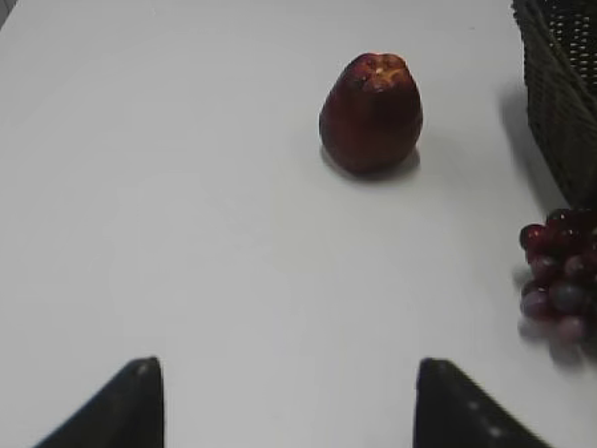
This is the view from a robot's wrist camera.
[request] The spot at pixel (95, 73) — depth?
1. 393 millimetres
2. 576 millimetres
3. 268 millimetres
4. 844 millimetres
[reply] 2
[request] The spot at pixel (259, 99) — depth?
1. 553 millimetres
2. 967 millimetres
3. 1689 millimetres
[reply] 1
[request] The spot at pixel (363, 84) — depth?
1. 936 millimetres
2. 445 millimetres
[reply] 2
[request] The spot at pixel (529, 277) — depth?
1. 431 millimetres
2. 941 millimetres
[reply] 1
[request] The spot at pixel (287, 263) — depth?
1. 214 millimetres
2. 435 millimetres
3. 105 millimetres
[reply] 2
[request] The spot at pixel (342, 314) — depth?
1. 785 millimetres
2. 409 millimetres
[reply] 2
